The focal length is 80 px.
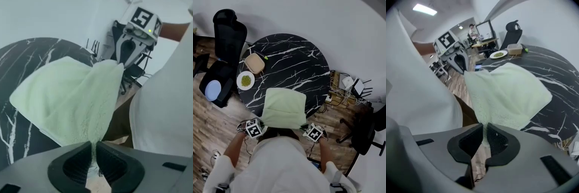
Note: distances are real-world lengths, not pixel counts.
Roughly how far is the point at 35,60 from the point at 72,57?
0.178 meters

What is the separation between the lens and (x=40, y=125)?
14.6 cm

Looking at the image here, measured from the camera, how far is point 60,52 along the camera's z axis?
360 mm

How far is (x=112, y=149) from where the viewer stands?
0.075m

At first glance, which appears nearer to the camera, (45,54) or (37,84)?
(37,84)

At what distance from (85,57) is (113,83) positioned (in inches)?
12.41

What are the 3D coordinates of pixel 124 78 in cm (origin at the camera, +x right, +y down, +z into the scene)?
(60.5, -39.8, 157.7)

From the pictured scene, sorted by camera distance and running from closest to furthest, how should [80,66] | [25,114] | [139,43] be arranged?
1. [25,114]
2. [139,43]
3. [80,66]

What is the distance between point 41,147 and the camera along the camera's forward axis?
0.125 metres

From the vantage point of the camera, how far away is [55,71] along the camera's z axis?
0.261 m

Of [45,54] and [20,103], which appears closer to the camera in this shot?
[20,103]

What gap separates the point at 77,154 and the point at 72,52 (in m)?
0.456

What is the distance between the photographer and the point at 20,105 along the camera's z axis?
6.01 inches

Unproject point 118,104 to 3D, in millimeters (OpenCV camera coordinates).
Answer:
(373, 129, 1265)

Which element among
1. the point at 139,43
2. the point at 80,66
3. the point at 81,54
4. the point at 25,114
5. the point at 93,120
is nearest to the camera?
the point at 93,120

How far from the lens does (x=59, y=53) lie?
349 mm

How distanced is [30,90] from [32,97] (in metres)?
0.030

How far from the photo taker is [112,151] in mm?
73

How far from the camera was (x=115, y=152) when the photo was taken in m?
0.068

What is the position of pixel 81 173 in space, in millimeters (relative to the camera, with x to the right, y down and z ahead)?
(-17, 88, 61)

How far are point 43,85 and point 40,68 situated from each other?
9.6 cm

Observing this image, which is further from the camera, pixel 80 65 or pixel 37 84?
pixel 80 65
